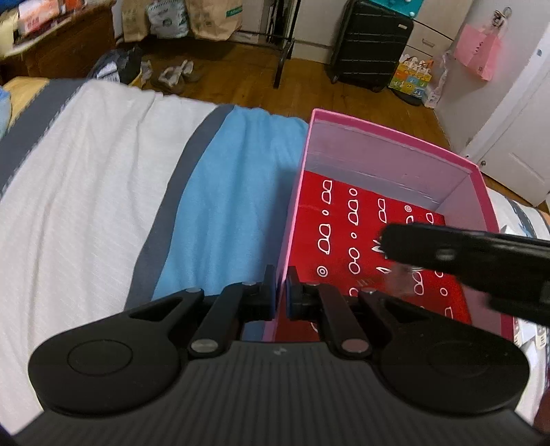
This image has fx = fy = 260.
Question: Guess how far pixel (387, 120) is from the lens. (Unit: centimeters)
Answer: ~120.2 cm

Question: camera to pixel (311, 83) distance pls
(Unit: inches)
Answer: ~48.7 in

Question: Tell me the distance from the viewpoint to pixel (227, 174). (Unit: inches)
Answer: ~11.5 in

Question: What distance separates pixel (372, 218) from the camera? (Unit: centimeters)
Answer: ~25.2 cm

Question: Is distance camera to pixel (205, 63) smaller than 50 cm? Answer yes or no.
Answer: no

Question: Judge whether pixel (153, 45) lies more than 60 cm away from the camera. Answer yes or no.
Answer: yes

